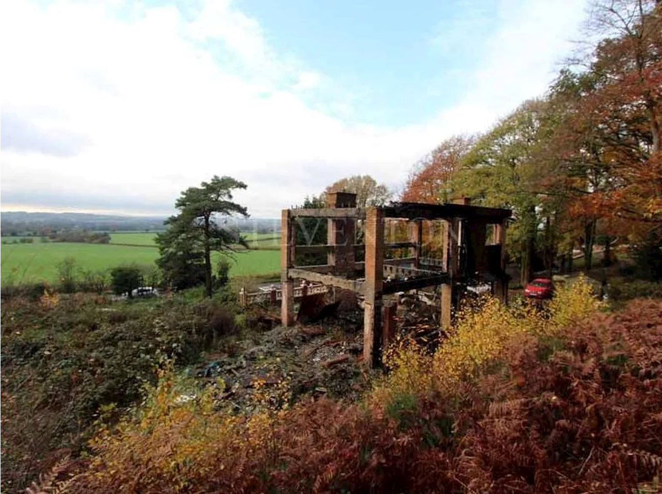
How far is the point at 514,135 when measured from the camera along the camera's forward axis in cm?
2048

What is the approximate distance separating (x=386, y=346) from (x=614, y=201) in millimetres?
9029

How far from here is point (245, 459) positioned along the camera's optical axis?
3113mm

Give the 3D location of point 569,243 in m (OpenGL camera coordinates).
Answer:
(14.39, 0.20, -21.53)

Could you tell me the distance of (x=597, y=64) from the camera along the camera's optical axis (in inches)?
469

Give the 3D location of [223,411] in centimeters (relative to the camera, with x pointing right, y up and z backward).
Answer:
(-152, -231, -501)

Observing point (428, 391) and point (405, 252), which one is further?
point (405, 252)

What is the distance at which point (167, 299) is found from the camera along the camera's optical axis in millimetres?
19391

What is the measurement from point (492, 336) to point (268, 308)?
43.7ft

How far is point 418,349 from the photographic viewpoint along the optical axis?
8.94m

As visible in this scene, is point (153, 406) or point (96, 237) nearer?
point (153, 406)

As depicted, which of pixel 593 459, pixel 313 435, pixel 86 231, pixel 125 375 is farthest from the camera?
pixel 86 231

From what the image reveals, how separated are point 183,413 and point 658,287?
1744 cm

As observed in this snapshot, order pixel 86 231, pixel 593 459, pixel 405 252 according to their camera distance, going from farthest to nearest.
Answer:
pixel 405 252 → pixel 86 231 → pixel 593 459

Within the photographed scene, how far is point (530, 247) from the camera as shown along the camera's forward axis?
863 inches

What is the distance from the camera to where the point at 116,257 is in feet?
97.3

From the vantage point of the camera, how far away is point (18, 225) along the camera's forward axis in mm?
12562

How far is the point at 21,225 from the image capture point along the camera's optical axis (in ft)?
41.8

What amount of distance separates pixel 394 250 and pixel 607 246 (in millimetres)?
15707

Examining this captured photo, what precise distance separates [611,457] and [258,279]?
25919 millimetres

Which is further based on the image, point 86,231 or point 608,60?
point 86,231

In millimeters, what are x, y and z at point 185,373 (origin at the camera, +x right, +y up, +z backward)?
(-3095, -2688, -7578)

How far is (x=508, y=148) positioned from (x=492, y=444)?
20.5 meters
